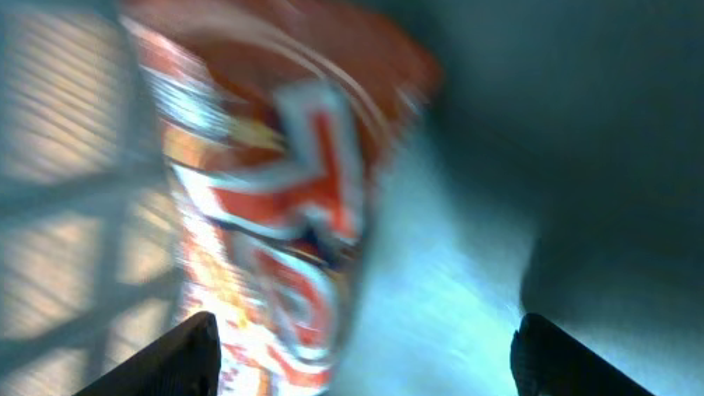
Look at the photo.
<question>displacement to the red snack packet, fingertip origin, gripper axes
Answer in a sentence.</question>
<answer>The arm brings its fingertips to the red snack packet by translating the gripper 1.1 centimeters to the left, 5.4 centimeters up and 0.1 centimeters forward.</answer>
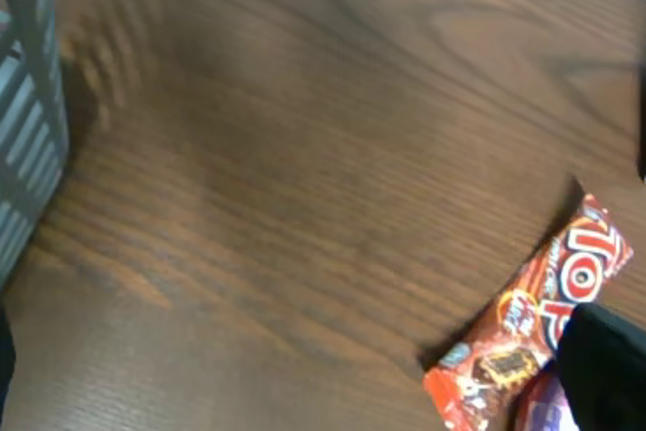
<question>displacement to the red snack packet @ x=495, y=361, fingertip origin, gripper axes
Answer in a sentence.</question>
<answer>The arm brings its fingertips to the red snack packet @ x=495, y=361 by translating the gripper 12.0 centimeters to the right, 18.8 centimeters down and 16.4 centimeters forward.</answer>
